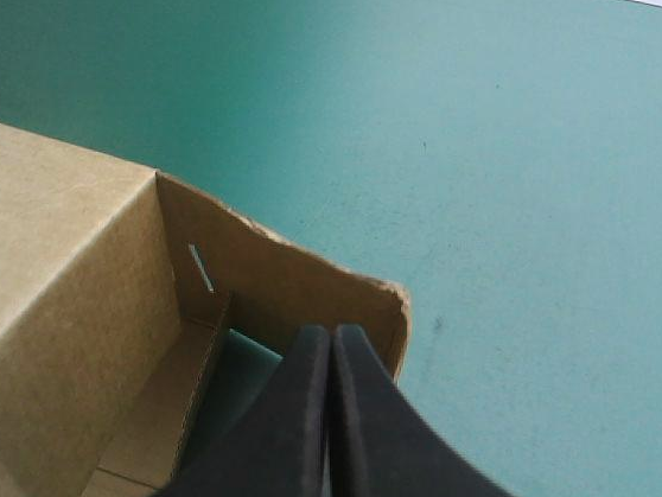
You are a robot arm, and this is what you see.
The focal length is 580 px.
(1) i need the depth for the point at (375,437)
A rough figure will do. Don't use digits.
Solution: Eight centimetres
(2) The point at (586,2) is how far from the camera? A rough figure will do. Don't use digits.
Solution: Fifty-three centimetres
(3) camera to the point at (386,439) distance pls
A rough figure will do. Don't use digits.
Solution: Eight centimetres
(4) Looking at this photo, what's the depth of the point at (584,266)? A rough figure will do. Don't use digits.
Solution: Forty-one centimetres
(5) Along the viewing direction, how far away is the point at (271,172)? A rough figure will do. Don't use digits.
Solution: Forty-four centimetres
